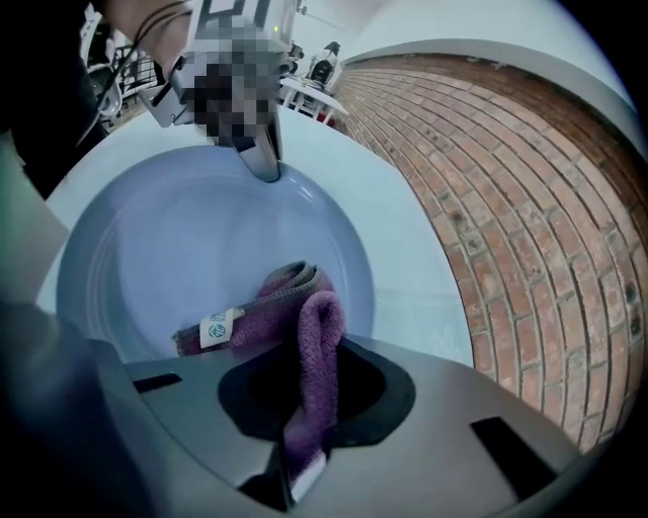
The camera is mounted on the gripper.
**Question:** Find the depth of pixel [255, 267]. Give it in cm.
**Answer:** About 12.2 centimetres from the camera.

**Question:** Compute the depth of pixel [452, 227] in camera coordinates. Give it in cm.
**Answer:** The depth is 37.1 centimetres.

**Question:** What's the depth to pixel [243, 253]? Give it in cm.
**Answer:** Looks like 12.2 centimetres.

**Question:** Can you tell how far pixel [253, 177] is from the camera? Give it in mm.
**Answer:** I'd say 144 millimetres.

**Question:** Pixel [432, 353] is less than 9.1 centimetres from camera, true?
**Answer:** No.

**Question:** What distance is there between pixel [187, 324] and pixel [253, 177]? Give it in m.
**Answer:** roughly 0.147 metres

